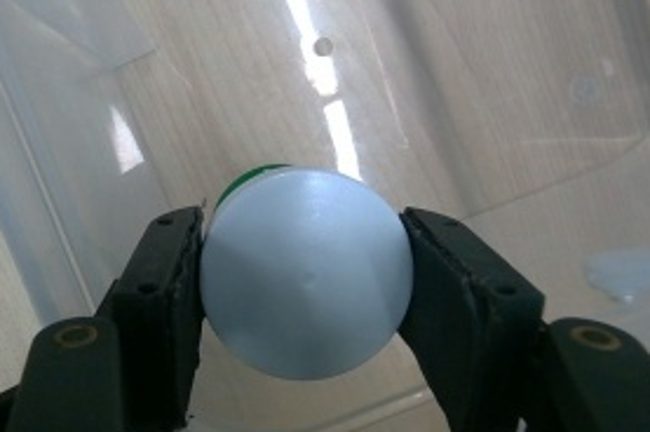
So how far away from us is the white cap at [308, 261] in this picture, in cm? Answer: It's roughly 8.8 centimetres from the lens.
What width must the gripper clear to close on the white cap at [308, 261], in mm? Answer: It's about 38 millimetres across.
